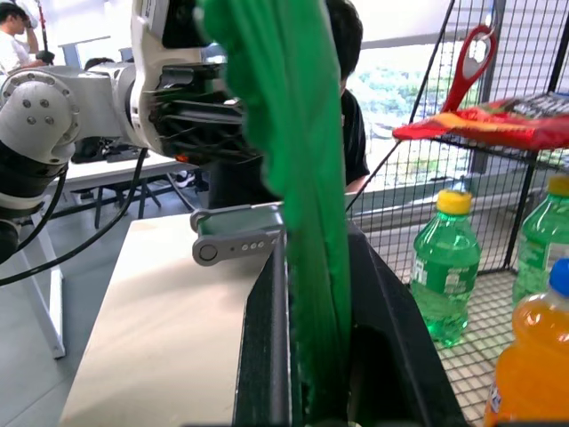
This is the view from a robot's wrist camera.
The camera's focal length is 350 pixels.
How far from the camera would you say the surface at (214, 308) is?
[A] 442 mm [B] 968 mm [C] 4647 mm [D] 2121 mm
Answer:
[A]
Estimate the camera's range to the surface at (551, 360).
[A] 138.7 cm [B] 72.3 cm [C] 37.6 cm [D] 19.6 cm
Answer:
[D]
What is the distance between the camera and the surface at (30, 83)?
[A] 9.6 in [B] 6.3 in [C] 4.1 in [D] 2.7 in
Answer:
[A]
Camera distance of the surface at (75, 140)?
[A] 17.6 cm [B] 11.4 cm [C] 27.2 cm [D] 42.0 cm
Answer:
[C]
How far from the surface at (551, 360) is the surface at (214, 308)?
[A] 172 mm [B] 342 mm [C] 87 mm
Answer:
[B]
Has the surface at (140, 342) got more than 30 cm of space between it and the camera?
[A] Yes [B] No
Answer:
[A]
